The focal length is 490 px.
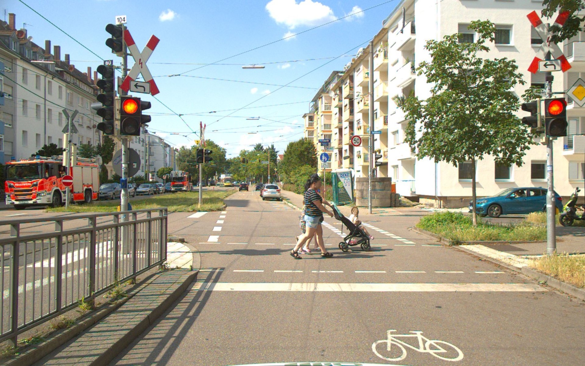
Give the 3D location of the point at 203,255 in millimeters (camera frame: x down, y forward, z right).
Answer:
(1469, 10082, -1922)

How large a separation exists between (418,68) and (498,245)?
693 cm

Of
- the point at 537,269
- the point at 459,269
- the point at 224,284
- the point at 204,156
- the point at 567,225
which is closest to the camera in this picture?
the point at 224,284

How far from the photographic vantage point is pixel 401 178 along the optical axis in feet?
130

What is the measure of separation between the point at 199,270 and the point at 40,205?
26344mm

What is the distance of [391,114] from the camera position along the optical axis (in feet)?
138

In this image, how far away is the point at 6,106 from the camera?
49472mm

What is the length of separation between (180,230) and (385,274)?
29.8ft

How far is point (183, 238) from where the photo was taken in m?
12.3

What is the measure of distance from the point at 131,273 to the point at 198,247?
16.9 feet

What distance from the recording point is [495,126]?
14.4 metres

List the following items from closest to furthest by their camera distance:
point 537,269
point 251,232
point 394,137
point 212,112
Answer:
point 537,269 < point 251,232 < point 212,112 < point 394,137

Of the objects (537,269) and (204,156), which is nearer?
(537,269)

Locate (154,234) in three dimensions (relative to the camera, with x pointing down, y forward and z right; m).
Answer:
(0.80, 7.56, -2.18)

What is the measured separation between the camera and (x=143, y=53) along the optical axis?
1024cm

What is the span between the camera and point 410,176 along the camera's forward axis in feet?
128

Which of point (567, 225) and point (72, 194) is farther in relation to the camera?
point (72, 194)

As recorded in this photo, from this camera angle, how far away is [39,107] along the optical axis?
5688 cm

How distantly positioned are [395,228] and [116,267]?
12.4m

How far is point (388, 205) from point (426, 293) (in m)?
23.4

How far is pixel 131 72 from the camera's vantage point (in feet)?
33.2

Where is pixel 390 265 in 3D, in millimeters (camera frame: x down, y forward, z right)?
(1493, 9042, 1719)

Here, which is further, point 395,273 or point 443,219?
point 443,219
